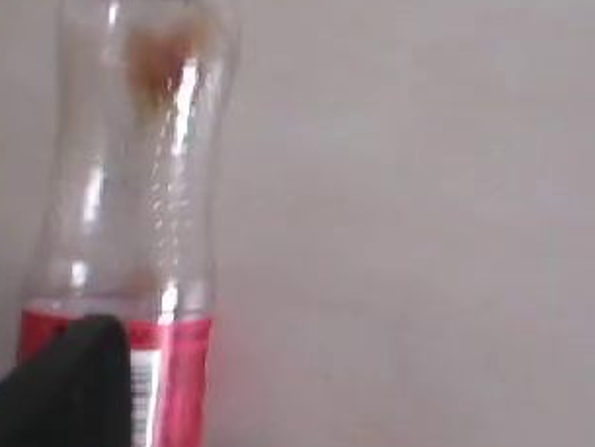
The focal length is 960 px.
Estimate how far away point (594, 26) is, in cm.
37.3
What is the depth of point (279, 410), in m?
0.35
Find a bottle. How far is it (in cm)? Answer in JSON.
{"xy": [145, 41], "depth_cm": 36.6}
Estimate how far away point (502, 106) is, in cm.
36.8
